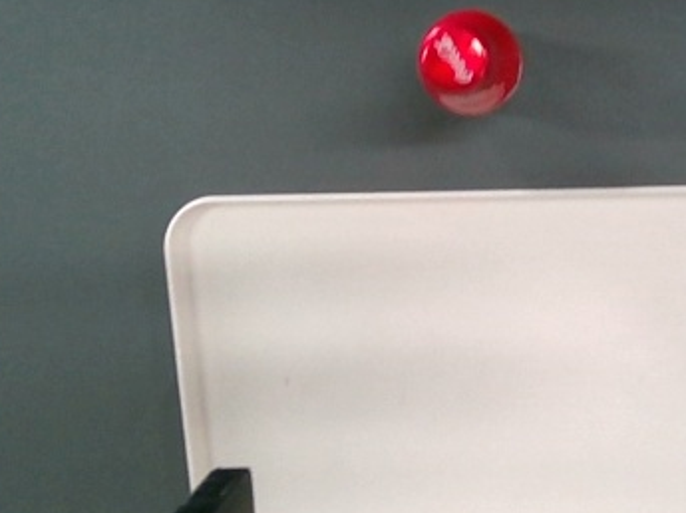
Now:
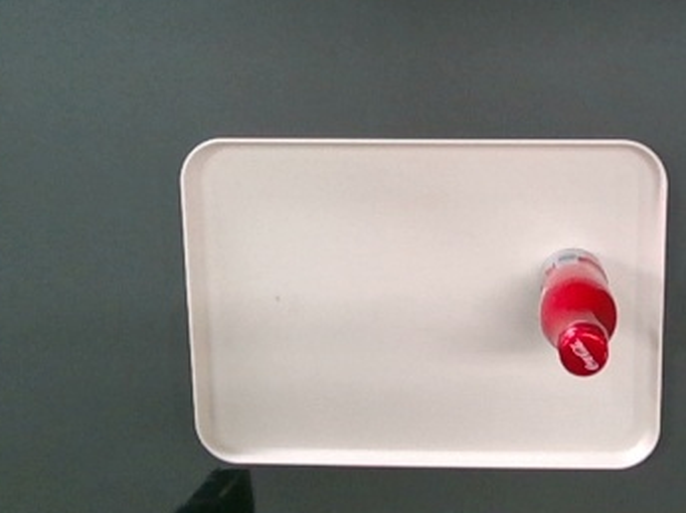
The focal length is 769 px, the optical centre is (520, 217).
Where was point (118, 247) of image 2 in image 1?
[96, 321]
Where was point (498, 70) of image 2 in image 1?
[541, 99]
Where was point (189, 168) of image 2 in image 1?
[175, 230]
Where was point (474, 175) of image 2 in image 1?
[516, 225]
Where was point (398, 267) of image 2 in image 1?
[429, 335]
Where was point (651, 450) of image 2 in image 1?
out of view
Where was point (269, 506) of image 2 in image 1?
out of view
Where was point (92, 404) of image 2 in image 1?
[75, 502]
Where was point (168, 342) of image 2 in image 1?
[160, 429]
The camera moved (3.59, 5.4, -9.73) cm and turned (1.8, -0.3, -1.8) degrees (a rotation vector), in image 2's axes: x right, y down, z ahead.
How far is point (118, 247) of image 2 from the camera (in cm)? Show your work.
In image 1: (96, 321)
Lens distortion: small
With the camera's turn undone = (96, 321) rotated by (-1.8, 0.3, 1.8) degrees = (96, 332)
Shift in y = 332 - 247 = 85 px
Pixels from centre = 332 - 217 = 115 px
Depth = (focal length · move down - pixels from centre · move ahead) / shift = (769 · 5.4 - 115 · (-9.73)) / 85 = (4152.6 - (-1118.95)) / 85 = 5271.55 / 85 = 62.0 cm
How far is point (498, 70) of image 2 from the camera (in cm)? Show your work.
In image 1: (541, 99)
Lens distortion: small
With the camera's turn undone = (541, 99) rotated by (-1.8, 0.3, 1.8) degrees = (548, 124)
Shift in y = 124 - 70 = 54 px
Pixels from centre = 124 - 217 = -93 px
Depth = (focal length · move down - pixels from centre · move ahead) / shift = (769 · 5.4 - (-93) · (-9.73)) / 54 = (4152.6 - 904.89) / 54 = 3247.71 / 54 = 60.1 cm
